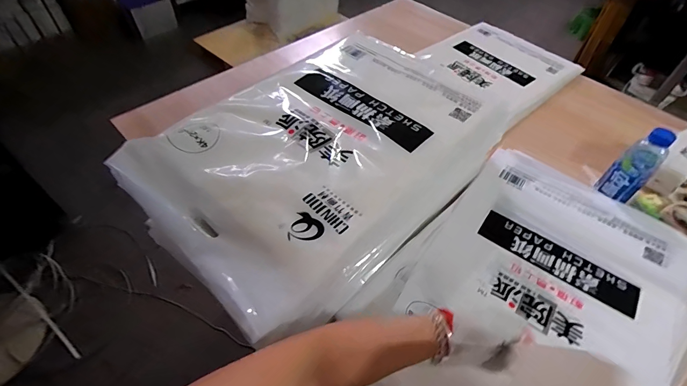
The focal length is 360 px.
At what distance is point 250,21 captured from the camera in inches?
93.28

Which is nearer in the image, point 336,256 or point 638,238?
point 336,256

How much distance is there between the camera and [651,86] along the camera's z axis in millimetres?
1941

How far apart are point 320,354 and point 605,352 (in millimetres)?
469

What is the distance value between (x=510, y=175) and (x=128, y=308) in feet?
4.62

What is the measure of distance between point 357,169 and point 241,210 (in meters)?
0.18

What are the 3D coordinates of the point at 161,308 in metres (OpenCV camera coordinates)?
(-0.705, 0.450, 1.409)

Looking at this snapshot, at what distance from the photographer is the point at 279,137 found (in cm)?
59.8

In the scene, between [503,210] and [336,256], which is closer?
[336,256]

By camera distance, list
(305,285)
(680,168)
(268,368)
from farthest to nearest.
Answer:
1. (680,168)
2. (305,285)
3. (268,368)

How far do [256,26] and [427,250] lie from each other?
219.3 cm

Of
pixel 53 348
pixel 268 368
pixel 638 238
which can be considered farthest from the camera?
pixel 53 348

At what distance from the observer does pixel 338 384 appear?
39.3 centimetres

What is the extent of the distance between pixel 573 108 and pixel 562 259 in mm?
581

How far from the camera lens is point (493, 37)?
122.2 cm

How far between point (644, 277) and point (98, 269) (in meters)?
1.70

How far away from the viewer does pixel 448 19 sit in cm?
148.6

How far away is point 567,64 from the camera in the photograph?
1141 millimetres

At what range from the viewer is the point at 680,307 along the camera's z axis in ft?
2.00

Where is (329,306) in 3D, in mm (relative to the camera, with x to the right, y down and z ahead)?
(-22, 177, 563)

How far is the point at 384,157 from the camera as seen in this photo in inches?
22.73

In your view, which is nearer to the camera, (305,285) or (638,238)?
(305,285)

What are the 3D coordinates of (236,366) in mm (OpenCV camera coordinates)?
(-102, 165, 347)
